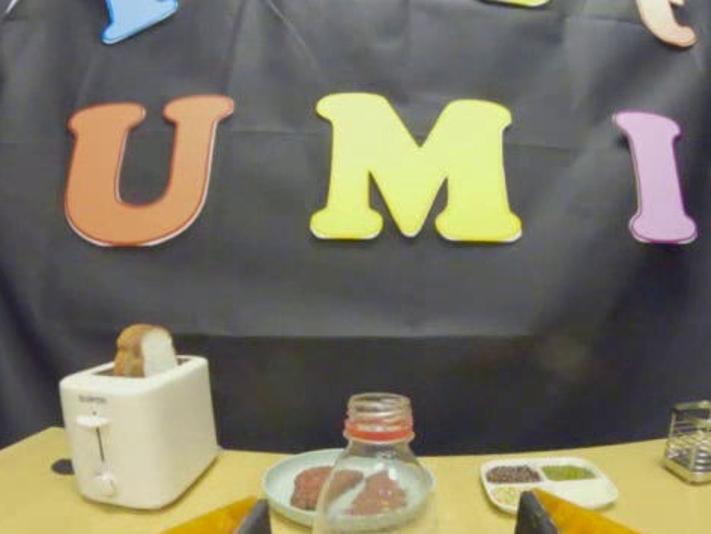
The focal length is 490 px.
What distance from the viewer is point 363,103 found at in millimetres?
801

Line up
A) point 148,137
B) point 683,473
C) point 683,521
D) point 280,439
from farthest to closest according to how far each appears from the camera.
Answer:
1. point 148,137
2. point 280,439
3. point 683,473
4. point 683,521

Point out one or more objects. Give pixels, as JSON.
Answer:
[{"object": "small wire holder", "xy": [702, 441]}, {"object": "divided dish", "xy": [547, 482]}]

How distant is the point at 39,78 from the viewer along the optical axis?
30.74 inches

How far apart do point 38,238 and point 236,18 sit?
58.7cm

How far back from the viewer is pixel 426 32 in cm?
83.0

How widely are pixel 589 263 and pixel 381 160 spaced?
39.6cm

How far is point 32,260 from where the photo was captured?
0.740 meters

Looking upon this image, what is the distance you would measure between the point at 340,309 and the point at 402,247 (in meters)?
0.144

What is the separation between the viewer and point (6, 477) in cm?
44.9

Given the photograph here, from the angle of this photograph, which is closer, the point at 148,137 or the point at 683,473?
the point at 683,473

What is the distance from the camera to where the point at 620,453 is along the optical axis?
1.914ft

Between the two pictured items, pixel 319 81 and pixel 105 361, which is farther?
pixel 319 81

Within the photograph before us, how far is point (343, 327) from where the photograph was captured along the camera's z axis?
2.394 ft

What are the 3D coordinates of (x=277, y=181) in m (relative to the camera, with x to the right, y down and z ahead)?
(-0.125, -0.158, 0.771)

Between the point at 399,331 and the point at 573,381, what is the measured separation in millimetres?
310

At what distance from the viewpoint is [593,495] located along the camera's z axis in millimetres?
439

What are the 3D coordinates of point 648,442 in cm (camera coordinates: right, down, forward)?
(44.9, 30.0, 61.3)
